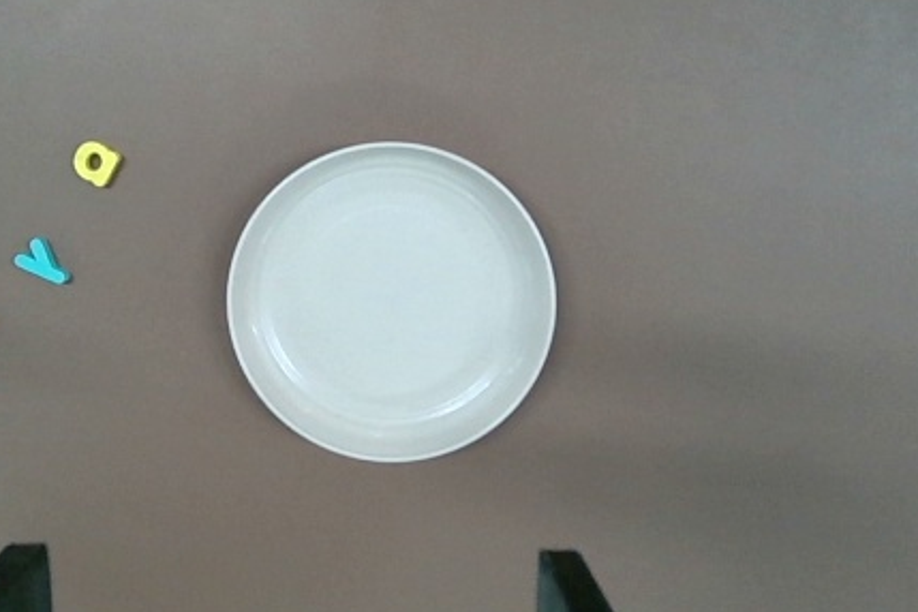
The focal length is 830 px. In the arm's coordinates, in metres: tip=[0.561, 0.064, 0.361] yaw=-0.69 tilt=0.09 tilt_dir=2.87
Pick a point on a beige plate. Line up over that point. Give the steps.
Beige plate: pixel (394, 300)
Going straight down, the gripper lands at: (379, 274)
Gap right in the picture ≈ 0.009 m
Gap up in the picture ≈ -0.017 m
Picture right, in the arm's axes = (cos(yaw), sin(yaw)) = (cos(-0.69), sin(-0.69)) = (0.771, -0.637)
Picture up, in the arm's axes = (-sin(yaw), cos(yaw)) = (0.637, 0.771)
Move = gap right × picture right + gap up × picture up = 0.009 × (0.771, -0.637) + (-0.017) × (0.637, 0.771) = (-0.004, -0.019) m
Goal = tip + move = (0.561, 0.064) + (-0.004, -0.019) = (0.557, 0.045) m
Distance to move = √((-0.004)² + (-0.019)²) = 0.019 m
Lined up before the move (within 0.02 m)? 0.019 < 0.02, so yes
